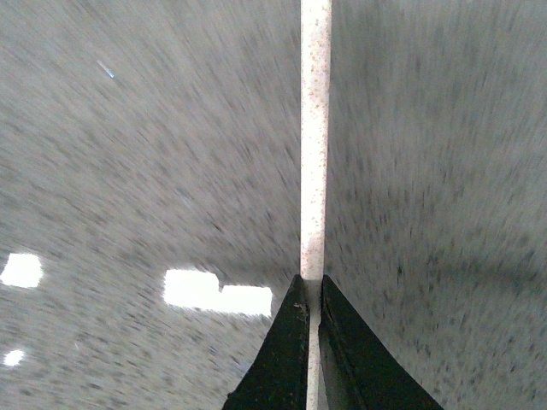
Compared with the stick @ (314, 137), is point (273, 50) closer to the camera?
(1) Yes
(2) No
2
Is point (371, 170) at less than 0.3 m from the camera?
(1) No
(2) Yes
2
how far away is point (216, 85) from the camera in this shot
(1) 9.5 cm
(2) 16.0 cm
2
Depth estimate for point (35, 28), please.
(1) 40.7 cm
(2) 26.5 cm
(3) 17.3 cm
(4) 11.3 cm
3
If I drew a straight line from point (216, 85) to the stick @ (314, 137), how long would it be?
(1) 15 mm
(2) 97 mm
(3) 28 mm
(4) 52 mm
2
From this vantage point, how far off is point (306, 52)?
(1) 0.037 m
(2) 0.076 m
2
